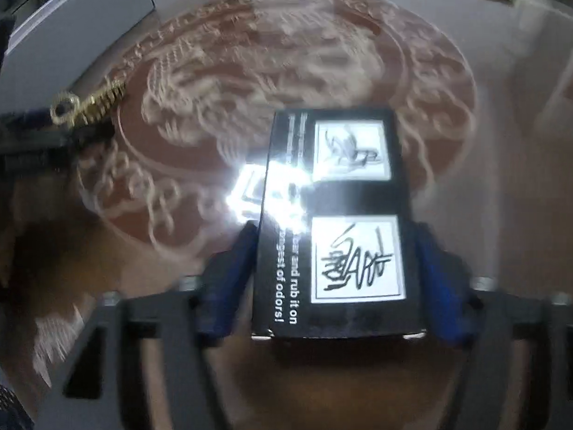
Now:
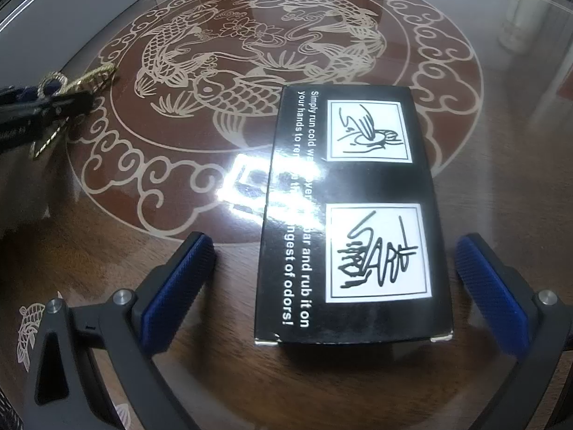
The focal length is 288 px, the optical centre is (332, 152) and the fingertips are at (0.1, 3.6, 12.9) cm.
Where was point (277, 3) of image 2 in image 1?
[277, 25]
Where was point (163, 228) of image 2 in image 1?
[173, 245]
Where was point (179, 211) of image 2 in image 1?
[187, 229]
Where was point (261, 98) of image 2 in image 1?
[262, 124]
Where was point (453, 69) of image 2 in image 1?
[447, 87]
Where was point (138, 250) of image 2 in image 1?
[150, 267]
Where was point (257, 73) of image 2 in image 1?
[258, 99]
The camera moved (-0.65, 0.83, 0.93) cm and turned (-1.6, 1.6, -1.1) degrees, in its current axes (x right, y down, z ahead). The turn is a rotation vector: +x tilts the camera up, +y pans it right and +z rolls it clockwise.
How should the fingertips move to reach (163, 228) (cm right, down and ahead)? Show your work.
Match in image 1: (173, 245)
Lens distortion: too large to triangulate
Depth by eye ≈ 11.8 cm
Right of the camera ≈ -8.2 cm
Down from the camera ≈ 3.6 cm
Offset = (right, down, depth) − fingertips = (-8.2, 3.6, 11.8) − (0.1, 3.6, 12.9) = (-8.3, 0.0, -1.1) cm
Would the fingertips close on that exact spot? no
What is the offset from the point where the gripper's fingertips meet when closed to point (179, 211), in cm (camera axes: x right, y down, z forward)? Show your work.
Match in image 1: (187, 229)
Lens distortion: too large to triangulate
Depth by eye ≈ 12.3 cm
Right of the camera ≈ -7.4 cm
Down from the camera ≈ 2.8 cm
Offset = (right, down, depth) − fingertips = (-7.4, 2.8, 12.3) − (0.1, 3.6, 12.9) = (-7.5, -0.8, -0.6) cm
Would the fingertips close on that exact spot? no
